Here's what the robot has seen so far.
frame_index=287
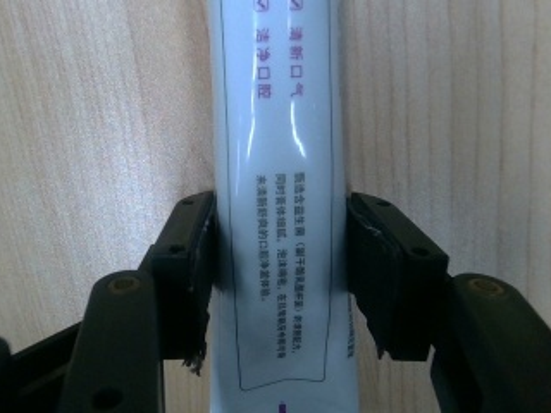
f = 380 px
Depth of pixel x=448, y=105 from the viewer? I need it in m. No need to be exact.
0.11
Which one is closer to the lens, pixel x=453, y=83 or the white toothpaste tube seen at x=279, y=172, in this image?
white toothpaste tube seen at x=279, y=172
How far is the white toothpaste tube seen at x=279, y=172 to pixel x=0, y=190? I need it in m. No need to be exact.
0.08
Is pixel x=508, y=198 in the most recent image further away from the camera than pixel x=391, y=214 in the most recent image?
yep
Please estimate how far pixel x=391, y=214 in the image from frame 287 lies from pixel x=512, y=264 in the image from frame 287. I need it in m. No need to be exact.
0.06
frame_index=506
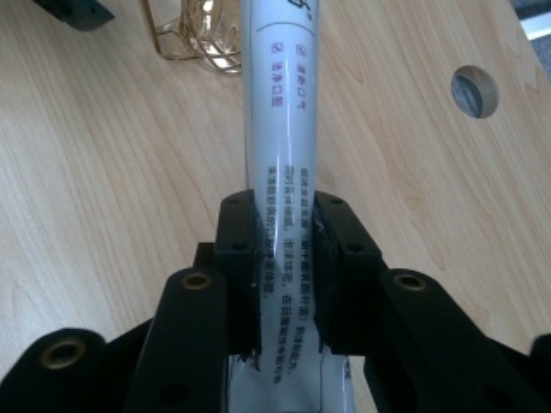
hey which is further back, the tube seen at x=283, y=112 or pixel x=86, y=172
pixel x=86, y=172
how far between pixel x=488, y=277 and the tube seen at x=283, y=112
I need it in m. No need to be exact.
0.29
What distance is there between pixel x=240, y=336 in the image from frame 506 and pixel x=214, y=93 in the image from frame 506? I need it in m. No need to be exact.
0.22
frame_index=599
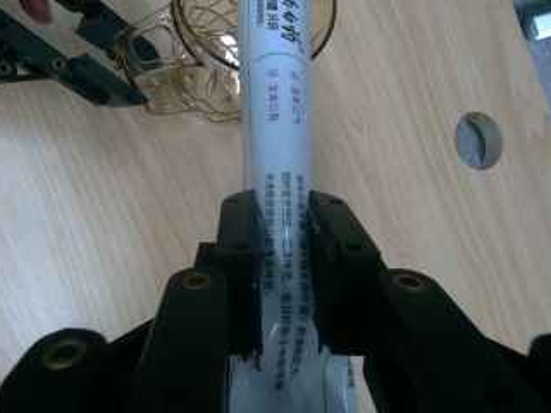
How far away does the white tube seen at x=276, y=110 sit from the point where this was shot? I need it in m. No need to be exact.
0.10
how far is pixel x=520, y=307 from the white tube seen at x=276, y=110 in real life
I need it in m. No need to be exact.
0.33
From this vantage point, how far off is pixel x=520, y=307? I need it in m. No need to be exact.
0.34
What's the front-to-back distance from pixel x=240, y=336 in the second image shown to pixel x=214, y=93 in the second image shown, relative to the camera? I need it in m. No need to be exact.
0.19
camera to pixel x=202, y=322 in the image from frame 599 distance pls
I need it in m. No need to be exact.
0.06
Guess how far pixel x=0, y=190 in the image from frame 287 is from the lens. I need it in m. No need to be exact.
0.10
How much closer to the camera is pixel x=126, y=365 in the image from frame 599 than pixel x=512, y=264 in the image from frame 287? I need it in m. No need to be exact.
0.06
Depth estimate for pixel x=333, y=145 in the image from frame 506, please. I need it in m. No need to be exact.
0.29
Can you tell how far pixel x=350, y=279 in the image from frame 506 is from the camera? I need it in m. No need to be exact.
0.08
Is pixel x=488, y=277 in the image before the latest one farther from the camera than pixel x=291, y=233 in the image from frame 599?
yep
